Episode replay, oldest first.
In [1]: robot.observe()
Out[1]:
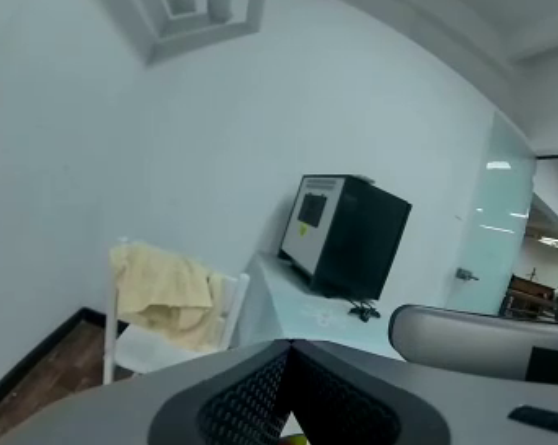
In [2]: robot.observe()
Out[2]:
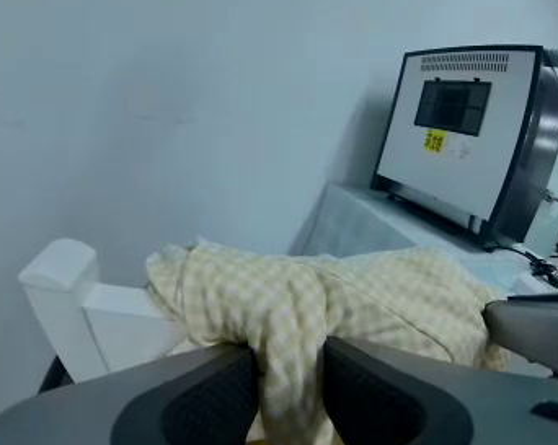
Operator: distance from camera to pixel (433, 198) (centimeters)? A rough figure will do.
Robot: 58 cm
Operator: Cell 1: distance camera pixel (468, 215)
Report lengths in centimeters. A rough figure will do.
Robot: 166 cm
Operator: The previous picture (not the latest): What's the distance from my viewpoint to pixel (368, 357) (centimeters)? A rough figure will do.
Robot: 9 cm
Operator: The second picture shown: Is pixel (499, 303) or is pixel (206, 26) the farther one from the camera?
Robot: pixel (206, 26)
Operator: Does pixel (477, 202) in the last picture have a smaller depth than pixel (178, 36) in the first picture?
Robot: yes
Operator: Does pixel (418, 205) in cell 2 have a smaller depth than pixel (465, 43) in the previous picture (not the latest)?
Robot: yes
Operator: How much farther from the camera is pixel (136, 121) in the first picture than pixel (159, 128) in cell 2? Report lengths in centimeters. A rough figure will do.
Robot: 50 cm
